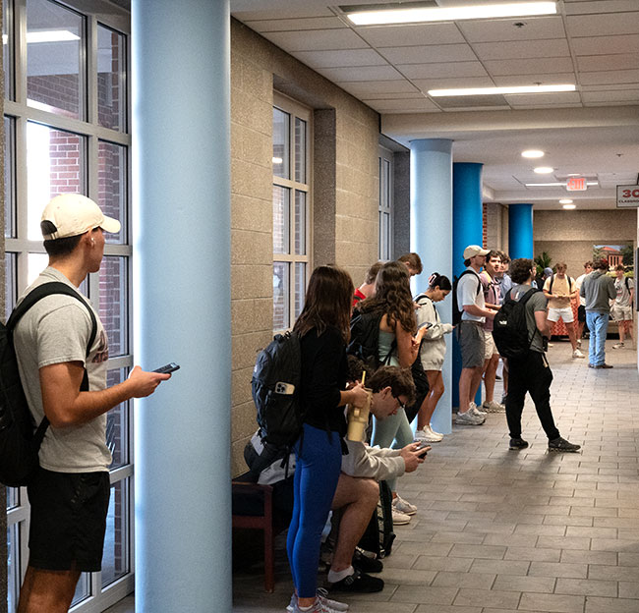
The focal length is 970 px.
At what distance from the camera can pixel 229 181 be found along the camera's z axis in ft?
13.1

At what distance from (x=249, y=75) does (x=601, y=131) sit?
14.7 feet

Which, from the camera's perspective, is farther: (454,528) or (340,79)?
(340,79)

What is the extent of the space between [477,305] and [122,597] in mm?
5625

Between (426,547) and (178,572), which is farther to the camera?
(426,547)

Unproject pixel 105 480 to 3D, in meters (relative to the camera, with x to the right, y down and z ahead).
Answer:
(-0.61, 0.50, 2.75)

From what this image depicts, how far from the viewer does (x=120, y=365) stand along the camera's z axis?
454 centimetres

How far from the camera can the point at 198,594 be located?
3.89 metres

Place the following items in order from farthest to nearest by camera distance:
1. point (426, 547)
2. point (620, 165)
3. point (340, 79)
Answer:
point (620, 165), point (340, 79), point (426, 547)

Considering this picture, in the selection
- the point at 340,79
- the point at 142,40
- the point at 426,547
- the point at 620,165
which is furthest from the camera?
the point at 620,165

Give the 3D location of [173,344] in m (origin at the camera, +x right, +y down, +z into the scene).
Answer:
(-0.57, 0.15, 3.80)

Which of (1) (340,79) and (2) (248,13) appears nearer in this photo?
(2) (248,13)

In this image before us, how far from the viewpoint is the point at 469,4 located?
518 centimetres

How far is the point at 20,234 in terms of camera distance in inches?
146

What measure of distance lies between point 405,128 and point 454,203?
2410 millimetres

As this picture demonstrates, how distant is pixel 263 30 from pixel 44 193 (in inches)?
91.9

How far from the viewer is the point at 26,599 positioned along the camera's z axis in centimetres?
270

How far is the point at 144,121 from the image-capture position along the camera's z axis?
12.6ft

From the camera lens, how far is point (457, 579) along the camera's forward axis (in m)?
4.84

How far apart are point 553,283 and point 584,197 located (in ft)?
11.1

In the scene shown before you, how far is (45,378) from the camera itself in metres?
2.56

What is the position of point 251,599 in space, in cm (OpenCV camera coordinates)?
(-32, 137, 452)

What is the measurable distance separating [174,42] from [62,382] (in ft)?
5.69
